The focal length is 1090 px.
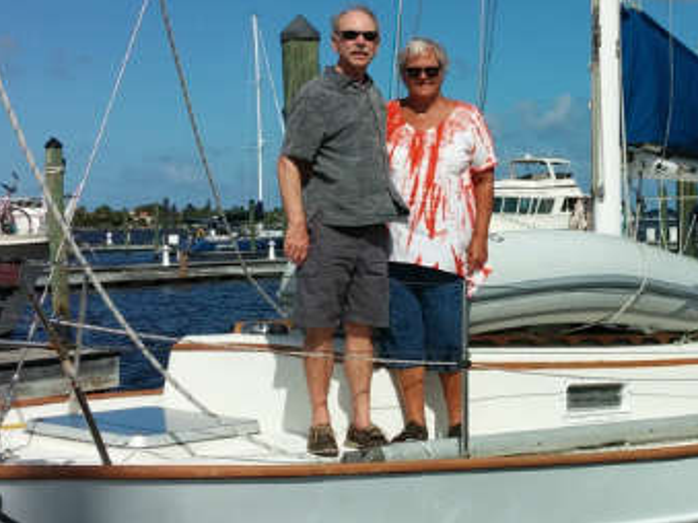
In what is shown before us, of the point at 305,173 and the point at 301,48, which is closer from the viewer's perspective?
the point at 305,173

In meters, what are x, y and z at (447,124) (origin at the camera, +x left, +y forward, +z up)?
(-0.45, 4.95, 0.63)

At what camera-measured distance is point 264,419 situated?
545 centimetres

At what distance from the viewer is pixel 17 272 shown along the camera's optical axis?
413cm

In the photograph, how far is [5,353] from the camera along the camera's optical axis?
50.1 feet

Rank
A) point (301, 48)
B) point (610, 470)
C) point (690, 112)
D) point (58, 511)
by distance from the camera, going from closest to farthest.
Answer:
1. point (58, 511)
2. point (610, 470)
3. point (690, 112)
4. point (301, 48)

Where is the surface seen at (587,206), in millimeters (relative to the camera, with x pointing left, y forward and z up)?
(-1818, 8132, 414)

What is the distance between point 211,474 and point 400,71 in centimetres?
203

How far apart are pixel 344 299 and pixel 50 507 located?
4.89ft

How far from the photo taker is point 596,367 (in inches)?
215

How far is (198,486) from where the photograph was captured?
4054 mm

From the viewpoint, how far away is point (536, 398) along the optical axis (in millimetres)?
5415

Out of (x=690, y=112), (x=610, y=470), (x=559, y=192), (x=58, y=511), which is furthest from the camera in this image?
(x=559, y=192)

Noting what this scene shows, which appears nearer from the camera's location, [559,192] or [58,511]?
[58,511]

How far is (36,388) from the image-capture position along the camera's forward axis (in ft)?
47.3

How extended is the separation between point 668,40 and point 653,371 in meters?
3.48

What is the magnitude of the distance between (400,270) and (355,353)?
50 centimetres

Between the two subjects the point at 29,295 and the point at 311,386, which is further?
the point at 311,386

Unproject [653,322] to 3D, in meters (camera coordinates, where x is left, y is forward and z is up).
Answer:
(-1.68, 5.86, -0.34)

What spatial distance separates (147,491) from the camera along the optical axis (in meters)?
4.00

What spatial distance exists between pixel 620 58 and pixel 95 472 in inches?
193

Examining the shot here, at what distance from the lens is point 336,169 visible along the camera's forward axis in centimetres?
474

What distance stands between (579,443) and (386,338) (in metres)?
1.03
